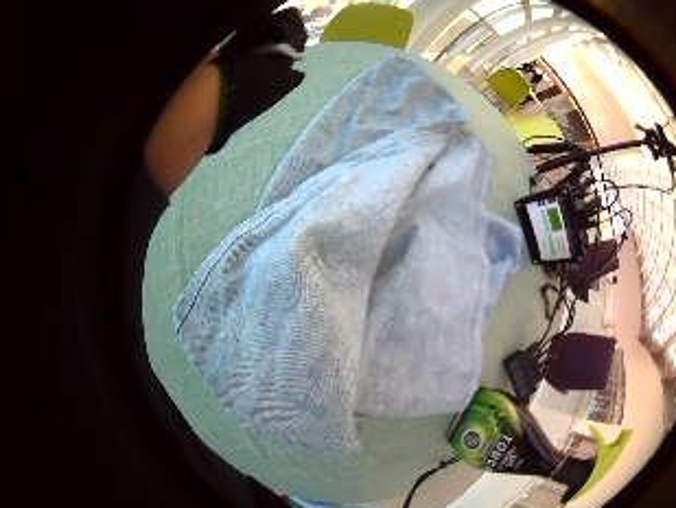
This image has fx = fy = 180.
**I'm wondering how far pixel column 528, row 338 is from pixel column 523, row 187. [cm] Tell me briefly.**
Roughly 31.7 cm.

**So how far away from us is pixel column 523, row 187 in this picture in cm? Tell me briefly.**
Estimated at 20.6 cm.

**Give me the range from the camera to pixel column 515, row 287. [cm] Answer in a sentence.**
I'd say 17.1 cm.

